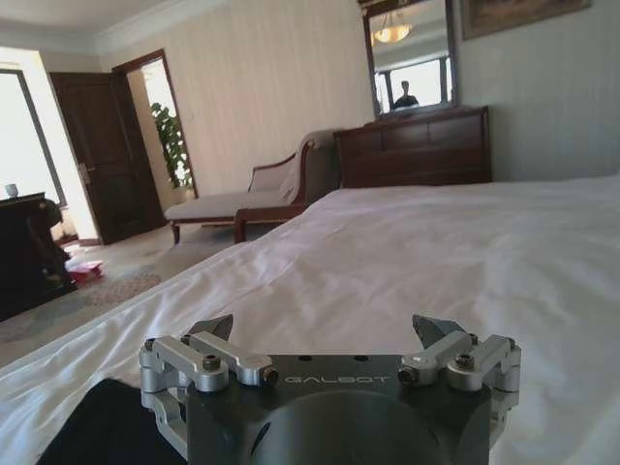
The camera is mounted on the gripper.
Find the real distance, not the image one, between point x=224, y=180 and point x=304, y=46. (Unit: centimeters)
roughly 172.2 cm
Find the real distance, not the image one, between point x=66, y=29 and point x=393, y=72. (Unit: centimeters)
roughly 370.8 cm
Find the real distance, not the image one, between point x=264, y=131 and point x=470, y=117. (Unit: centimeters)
roughly 207.8 cm
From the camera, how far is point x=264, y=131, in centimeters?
I'd say 394.9 cm.
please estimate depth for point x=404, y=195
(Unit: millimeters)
Looks like 1310 mm.
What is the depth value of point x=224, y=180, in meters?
About 4.404 m from the camera.
